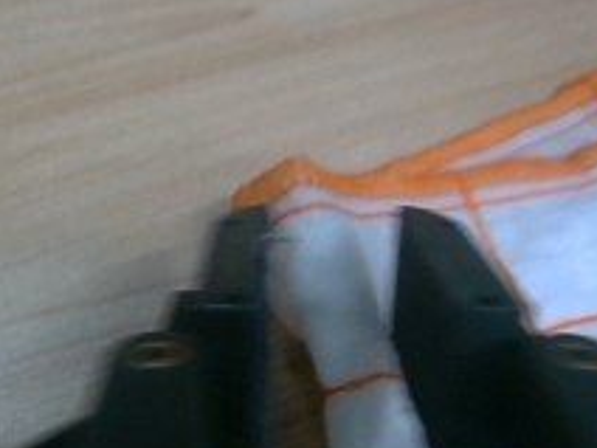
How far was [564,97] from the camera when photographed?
0.174 m

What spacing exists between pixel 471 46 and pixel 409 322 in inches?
4.64

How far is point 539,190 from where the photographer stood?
0.148 meters

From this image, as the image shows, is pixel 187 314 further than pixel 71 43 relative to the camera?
No

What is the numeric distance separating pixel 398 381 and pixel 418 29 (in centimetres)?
12.0

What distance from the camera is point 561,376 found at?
6.6cm

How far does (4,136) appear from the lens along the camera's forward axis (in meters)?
0.135

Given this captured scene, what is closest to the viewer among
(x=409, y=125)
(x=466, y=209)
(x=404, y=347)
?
(x=404, y=347)

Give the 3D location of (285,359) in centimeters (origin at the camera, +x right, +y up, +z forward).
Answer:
(-0.2, -2.3, 10.6)

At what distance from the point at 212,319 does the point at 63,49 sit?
0.107 m

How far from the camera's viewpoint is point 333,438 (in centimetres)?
9.3

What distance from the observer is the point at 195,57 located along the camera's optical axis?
15.9 cm

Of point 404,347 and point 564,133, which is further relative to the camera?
point 564,133

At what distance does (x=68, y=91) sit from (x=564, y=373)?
0.124m

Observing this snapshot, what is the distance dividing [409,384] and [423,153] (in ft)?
0.260

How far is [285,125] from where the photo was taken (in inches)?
6.01

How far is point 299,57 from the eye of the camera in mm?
166

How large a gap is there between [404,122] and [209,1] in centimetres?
6.4

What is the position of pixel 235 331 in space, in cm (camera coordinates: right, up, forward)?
(-0.8, -1.3, 7.5)

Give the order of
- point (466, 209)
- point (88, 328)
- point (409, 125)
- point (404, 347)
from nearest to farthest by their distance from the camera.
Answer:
point (404, 347), point (88, 328), point (466, 209), point (409, 125)

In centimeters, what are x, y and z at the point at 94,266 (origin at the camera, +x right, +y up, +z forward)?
(-4.2, -0.9, 12.3)

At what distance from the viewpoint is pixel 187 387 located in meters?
0.064
